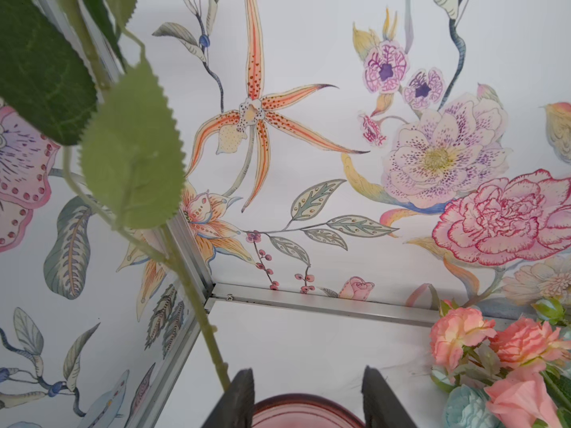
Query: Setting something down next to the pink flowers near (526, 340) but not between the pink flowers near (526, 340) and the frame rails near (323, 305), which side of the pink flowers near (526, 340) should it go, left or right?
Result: right
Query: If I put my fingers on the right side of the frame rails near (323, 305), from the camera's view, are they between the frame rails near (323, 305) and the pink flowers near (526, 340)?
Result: yes
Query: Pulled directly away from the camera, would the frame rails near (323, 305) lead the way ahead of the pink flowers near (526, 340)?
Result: yes
